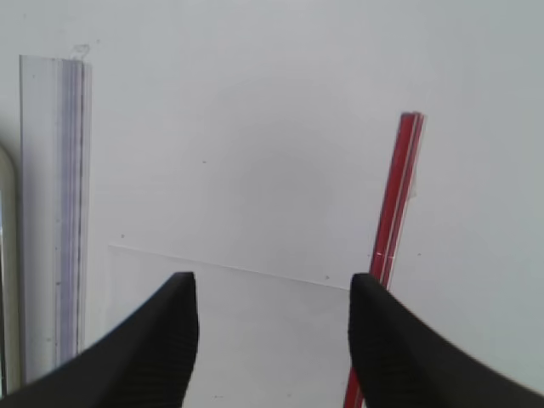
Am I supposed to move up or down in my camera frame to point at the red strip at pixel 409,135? up
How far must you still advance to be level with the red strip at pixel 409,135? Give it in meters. 0.102 m
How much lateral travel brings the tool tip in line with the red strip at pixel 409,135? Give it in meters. 0.067 m to the right
